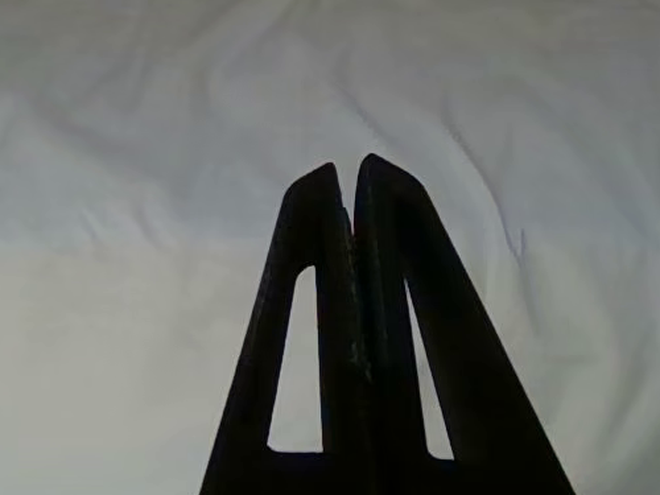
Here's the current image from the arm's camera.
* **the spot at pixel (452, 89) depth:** 406 mm.
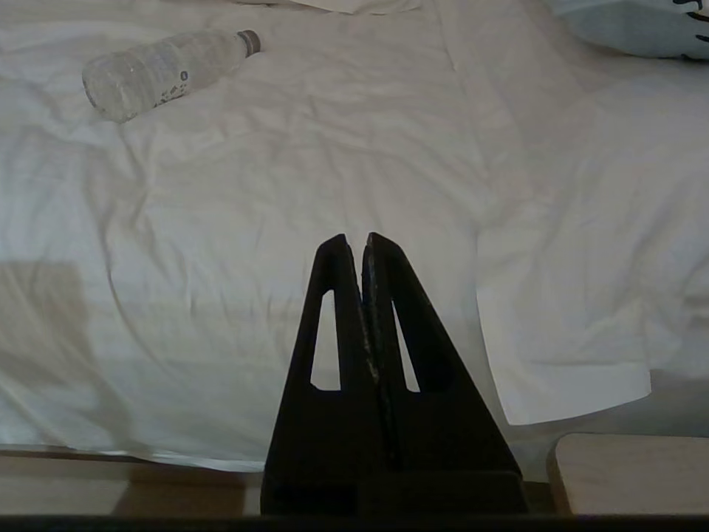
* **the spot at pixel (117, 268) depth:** 357 mm.
